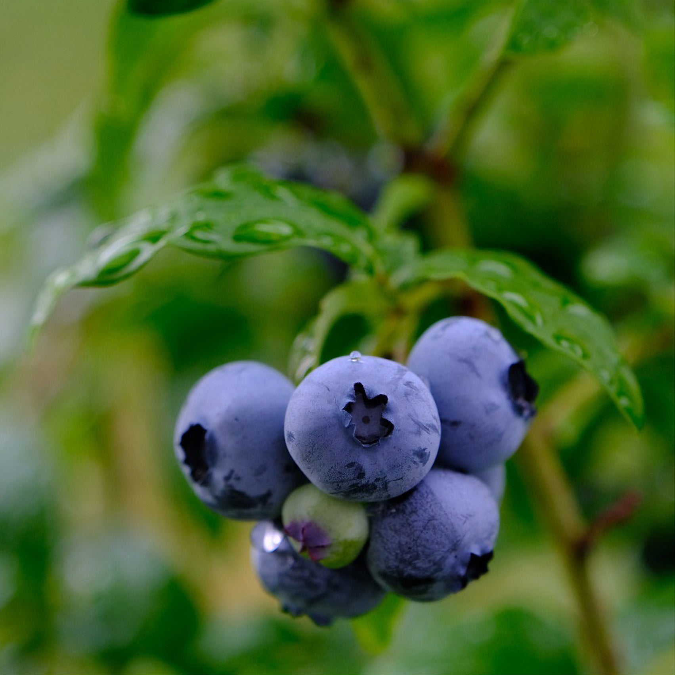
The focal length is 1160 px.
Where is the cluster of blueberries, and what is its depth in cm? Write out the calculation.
Position in the image: (363, 468)
Edges: (204, 500), (525, 430)
Apparent size = √((525 − 204)² + (500 − 430)²) = 329 px
Real size ≈ 3.4 cm
Distance from the camera = focal length × real size / apparent size = 1160 × 3.4 / 329 = 12.0 cm
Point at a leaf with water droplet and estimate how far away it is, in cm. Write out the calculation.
Position in the image: (223, 229)
Edges: (48, 281), (364, 213)
Apparent size = √((364 − 48)² + (281 − 213)²) = 323 px
Real size ≈ 3.5 cm
Distance from the camera = focal length × real size / apparent size = 1160 × 3.5 / 323 = 12.6 cm
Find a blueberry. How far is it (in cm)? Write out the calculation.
Position in the image: (362, 428)
Edges: (288, 408), (436, 448)
Apparent size = √((436 − 288)² + (448 − 408)²) = 153 px
Real size ≈ 1.5 cm
Distance from the camera = focal length × real size / apparent size = 1160 × 1.5 / 153 = 11.4 cm
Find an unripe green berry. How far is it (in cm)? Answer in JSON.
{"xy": [324, 526], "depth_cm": 11.6}
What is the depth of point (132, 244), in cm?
12.1
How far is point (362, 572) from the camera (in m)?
0.125
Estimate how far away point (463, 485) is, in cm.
11.9
